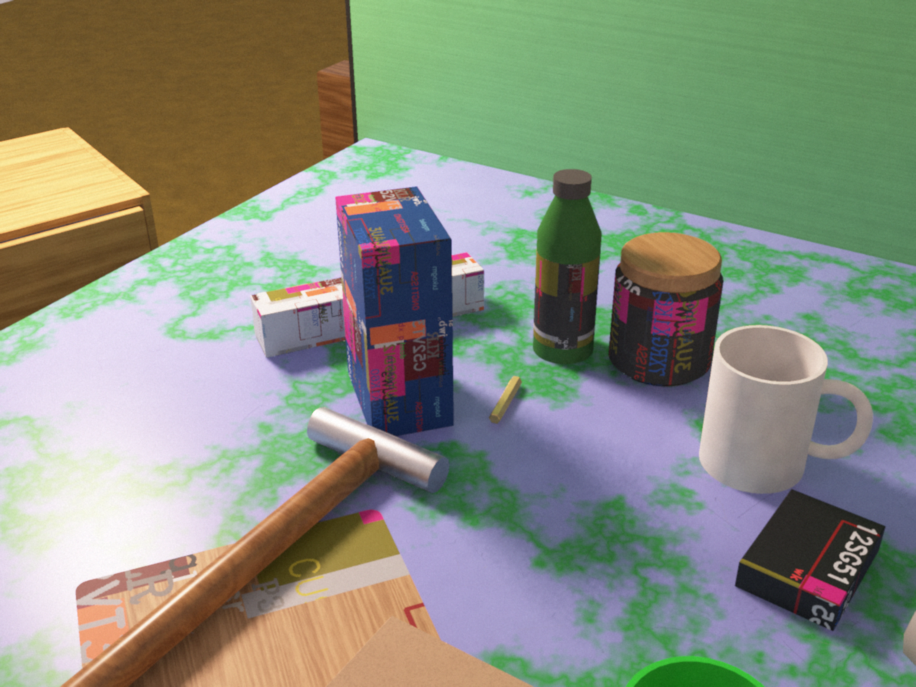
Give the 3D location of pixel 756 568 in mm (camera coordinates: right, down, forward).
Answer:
(183, 138, 641)

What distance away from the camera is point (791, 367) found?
0.75 metres

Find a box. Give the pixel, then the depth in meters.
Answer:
[810,558], 0.648 meters

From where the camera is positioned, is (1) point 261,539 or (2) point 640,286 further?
(2) point 640,286

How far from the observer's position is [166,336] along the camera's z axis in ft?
3.01

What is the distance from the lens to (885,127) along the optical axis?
0.97 metres

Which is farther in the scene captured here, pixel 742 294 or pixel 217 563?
pixel 742 294

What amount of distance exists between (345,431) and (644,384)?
0.25 meters

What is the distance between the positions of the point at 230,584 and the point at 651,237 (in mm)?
431

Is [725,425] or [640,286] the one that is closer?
[725,425]

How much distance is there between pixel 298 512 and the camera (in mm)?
685

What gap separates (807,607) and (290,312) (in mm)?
466

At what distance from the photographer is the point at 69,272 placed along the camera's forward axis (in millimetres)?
1322

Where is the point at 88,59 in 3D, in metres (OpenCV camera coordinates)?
(-1.557, -1.197, 4.390)

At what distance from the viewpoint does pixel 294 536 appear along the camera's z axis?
680 mm

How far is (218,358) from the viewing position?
88.7 centimetres

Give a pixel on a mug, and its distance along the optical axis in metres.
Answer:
(770, 414), 0.698 metres

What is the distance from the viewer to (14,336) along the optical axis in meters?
0.92

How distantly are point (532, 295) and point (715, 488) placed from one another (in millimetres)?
301
